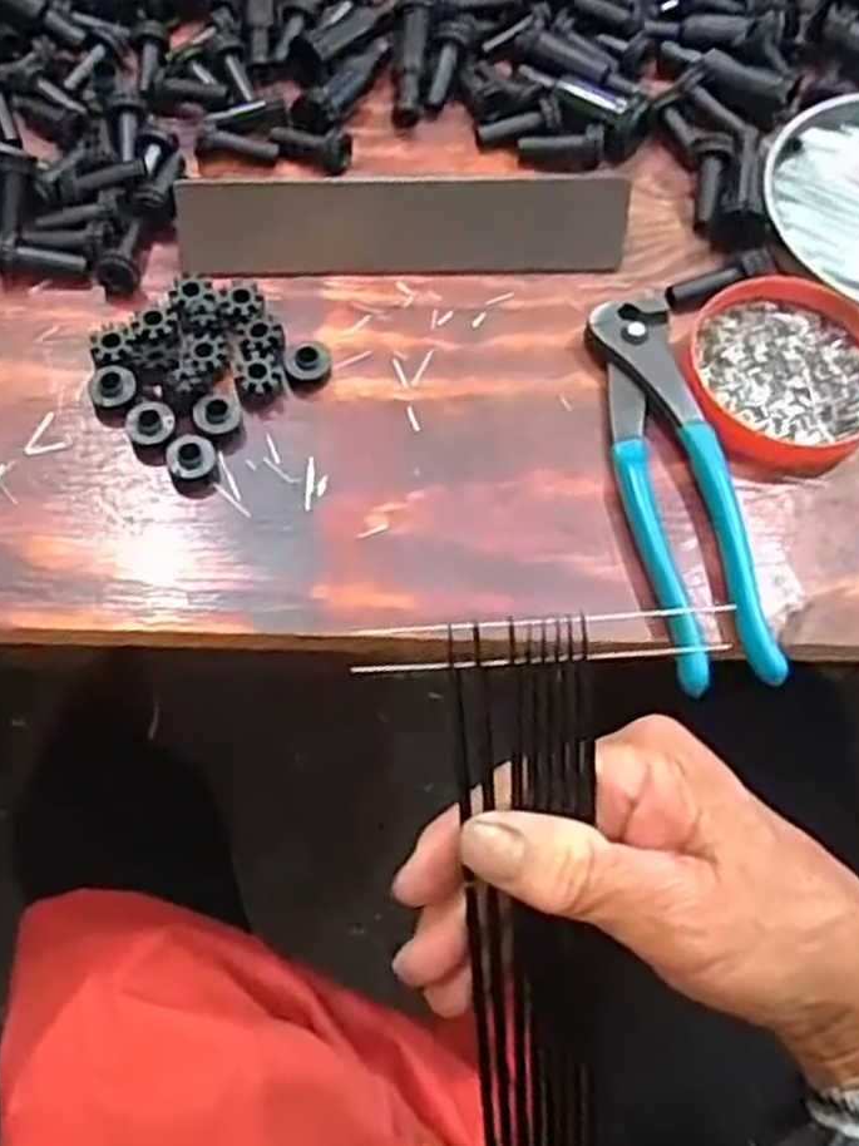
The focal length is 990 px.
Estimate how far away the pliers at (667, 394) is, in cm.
37.1
